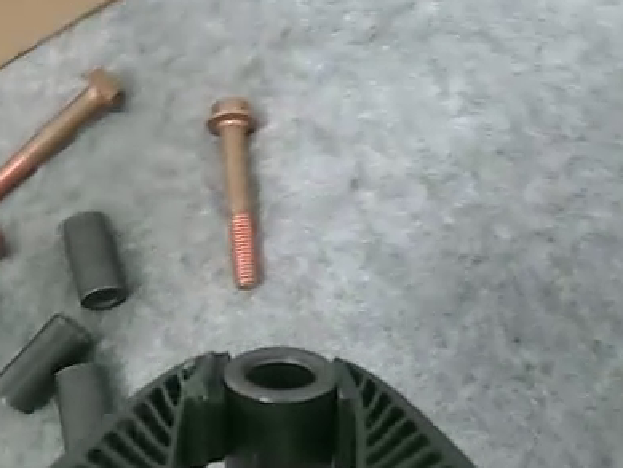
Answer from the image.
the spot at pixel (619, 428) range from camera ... 22.0 cm
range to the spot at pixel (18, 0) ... 28.9 cm
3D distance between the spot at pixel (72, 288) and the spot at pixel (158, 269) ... 3.4 cm
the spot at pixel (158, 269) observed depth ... 26.8 cm
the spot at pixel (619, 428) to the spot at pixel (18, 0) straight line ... 26.7 cm
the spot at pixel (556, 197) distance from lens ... 25.2 cm
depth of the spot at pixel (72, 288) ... 27.1 cm
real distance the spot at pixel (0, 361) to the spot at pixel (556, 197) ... 20.7 cm
